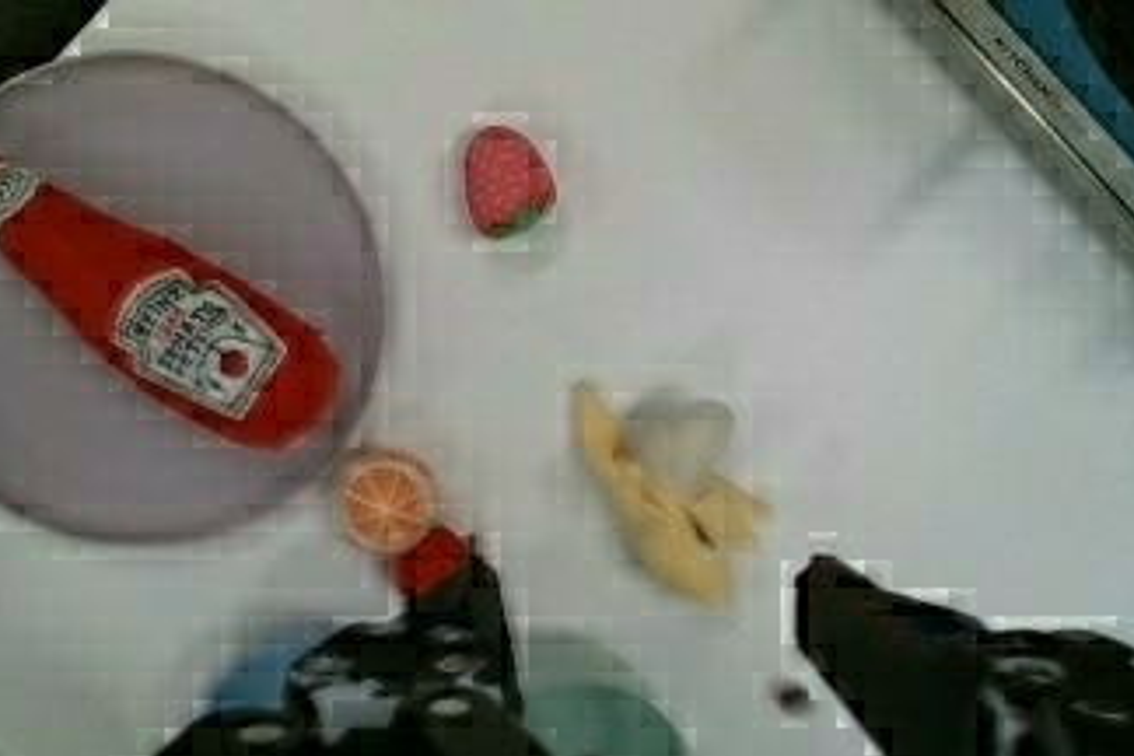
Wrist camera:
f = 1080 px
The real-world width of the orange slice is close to 48 millimeters.
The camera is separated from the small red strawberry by 554 millimeters.
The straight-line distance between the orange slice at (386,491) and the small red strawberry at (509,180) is 171 millimeters.
